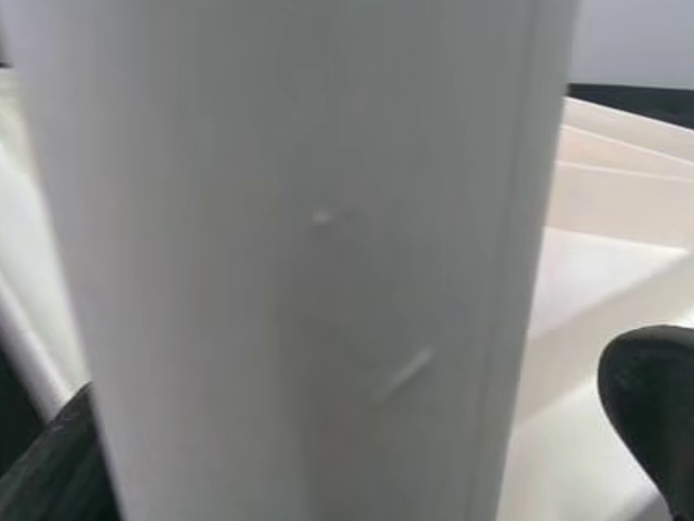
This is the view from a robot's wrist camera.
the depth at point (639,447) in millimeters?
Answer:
86
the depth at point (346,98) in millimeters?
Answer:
46
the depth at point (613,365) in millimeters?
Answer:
91
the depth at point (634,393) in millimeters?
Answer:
86
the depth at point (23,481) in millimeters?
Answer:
61
